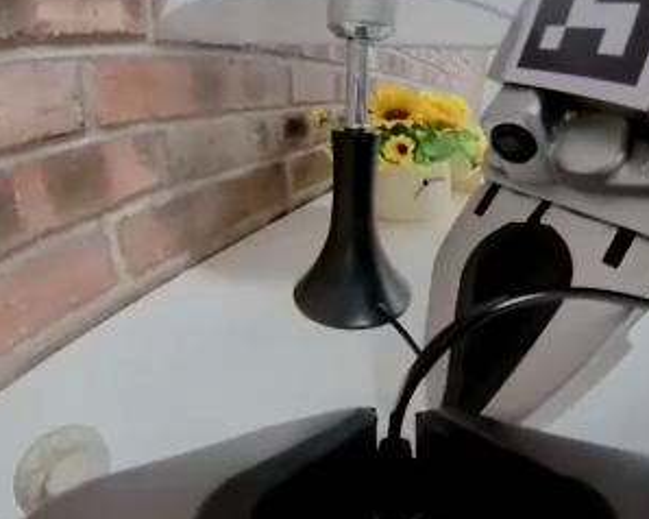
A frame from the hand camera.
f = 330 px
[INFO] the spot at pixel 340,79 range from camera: 470 mm
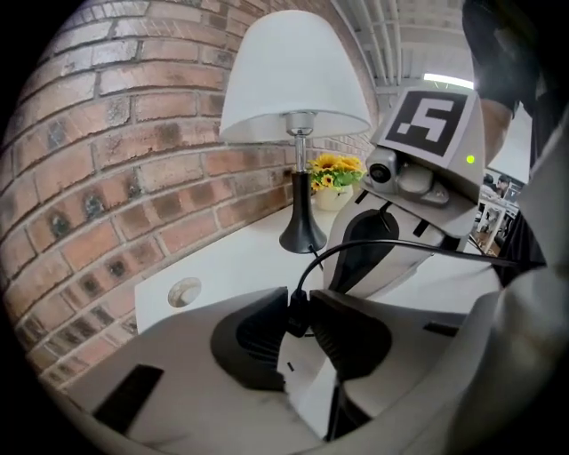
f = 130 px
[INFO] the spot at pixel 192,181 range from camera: 208 mm
